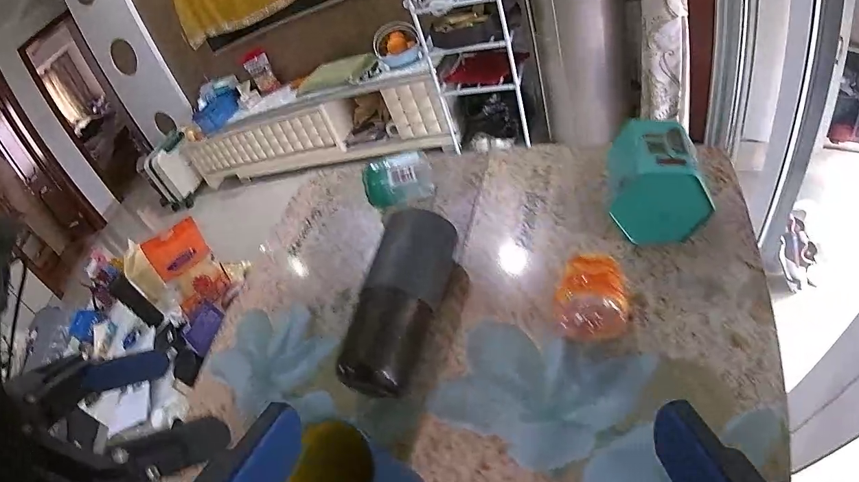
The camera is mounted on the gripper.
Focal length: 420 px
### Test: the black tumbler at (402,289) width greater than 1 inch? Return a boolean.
True

